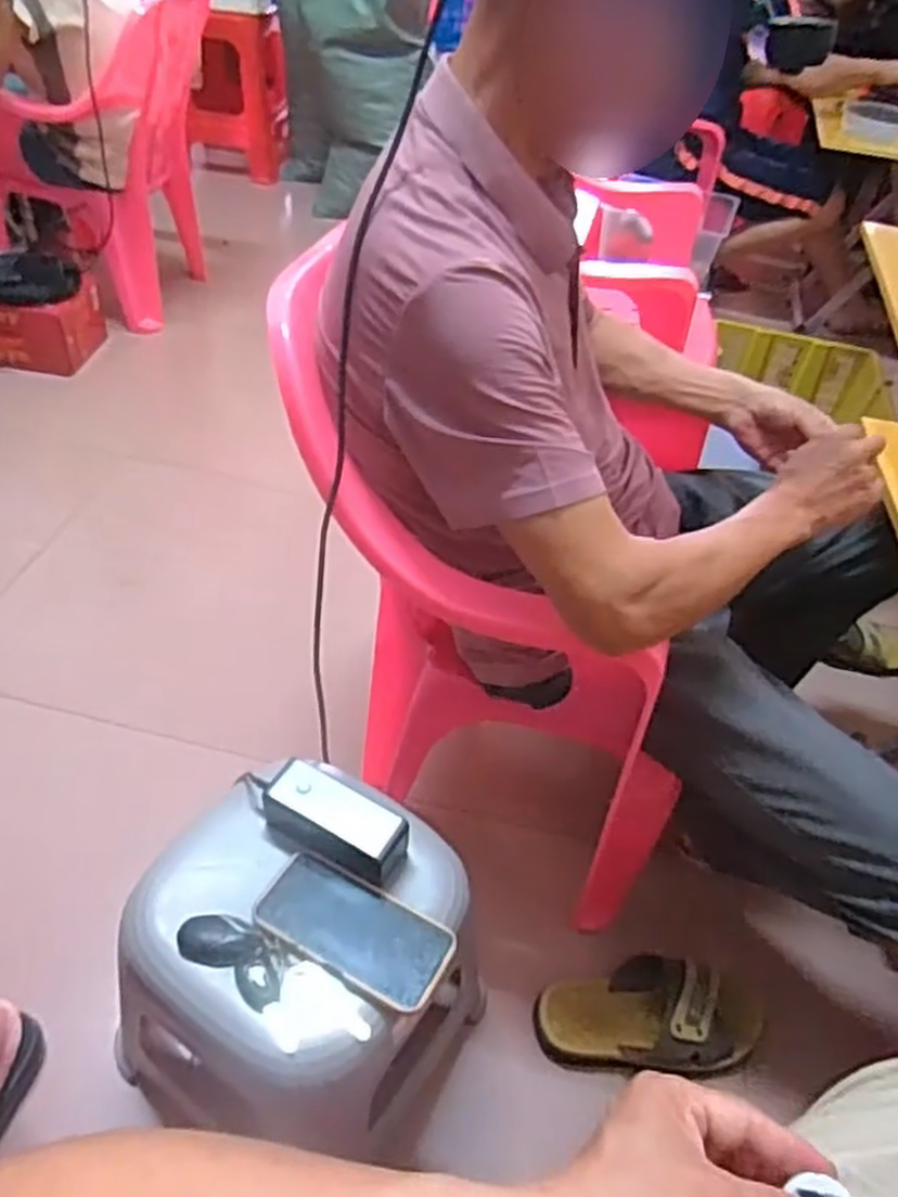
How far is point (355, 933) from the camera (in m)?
0.71
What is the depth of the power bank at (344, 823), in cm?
76.4
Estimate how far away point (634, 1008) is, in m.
0.92
